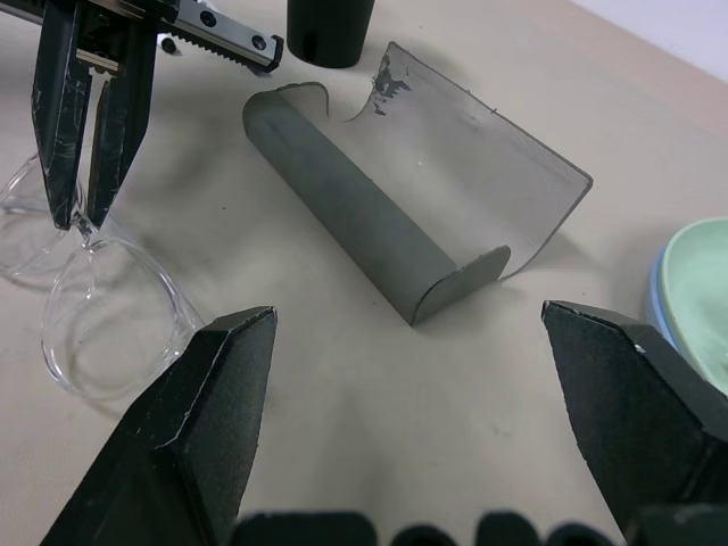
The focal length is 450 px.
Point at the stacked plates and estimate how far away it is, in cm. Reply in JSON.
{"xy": [694, 303], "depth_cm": 21.8}
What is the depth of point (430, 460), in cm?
14.3
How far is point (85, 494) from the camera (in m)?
0.053
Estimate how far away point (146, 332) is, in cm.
15.7
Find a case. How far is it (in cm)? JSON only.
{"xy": [393, 226], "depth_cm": 18.2}
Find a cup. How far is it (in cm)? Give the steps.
Pixel: (330, 29)
Opposite edges: (287, 34), (365, 34)
Apparent span = 365 - 287 = 78 px
True span ≈ 5.2 cm
Depth = focal length · true span / apparent span = 450 · 5.2 / 78 = 30.0 cm
